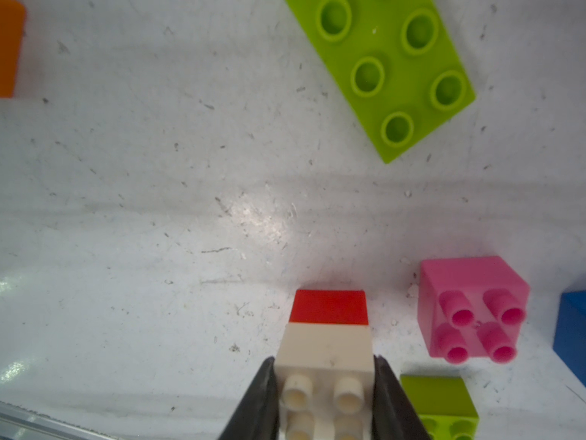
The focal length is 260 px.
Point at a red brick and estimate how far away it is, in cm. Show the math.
Pixel: (329, 306)
Endpoints: (292, 307), (367, 308)
Span in pixels = sqrt((367 - 292)^2 + (308 - 307)^2) = 75 px
Physical span: about 3.0 cm
Distance = focal length * physical span / span in pixels = 260 * 3.0 / 75 = 10.4 cm
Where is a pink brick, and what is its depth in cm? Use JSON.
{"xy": [473, 306], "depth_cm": 9.1}
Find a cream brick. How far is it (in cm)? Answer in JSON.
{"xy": [327, 345], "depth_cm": 8.5}
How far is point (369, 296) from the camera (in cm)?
11.5
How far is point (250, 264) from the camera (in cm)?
11.3
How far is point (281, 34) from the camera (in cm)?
8.1
